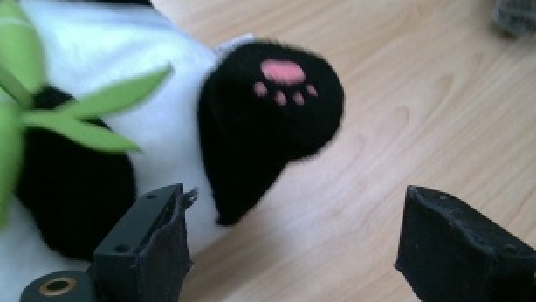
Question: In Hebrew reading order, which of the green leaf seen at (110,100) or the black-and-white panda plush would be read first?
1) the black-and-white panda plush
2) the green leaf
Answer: 1) the black-and-white panda plush

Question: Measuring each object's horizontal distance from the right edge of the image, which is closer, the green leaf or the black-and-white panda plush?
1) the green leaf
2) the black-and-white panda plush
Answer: 2) the black-and-white panda plush

